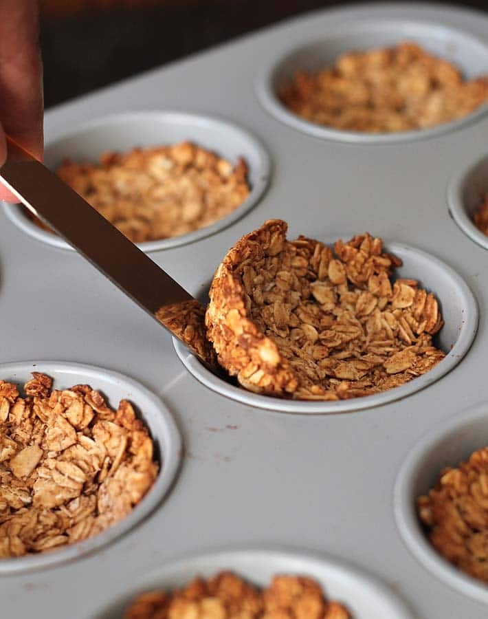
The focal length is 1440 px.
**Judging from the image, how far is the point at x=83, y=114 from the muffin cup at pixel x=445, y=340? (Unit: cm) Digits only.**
15.1

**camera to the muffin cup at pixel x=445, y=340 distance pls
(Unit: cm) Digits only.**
35.8

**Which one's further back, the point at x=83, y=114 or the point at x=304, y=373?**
point at x=83, y=114

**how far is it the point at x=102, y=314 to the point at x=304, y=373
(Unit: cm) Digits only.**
5.6

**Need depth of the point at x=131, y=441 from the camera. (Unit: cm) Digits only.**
32.9

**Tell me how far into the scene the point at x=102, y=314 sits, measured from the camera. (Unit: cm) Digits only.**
36.2

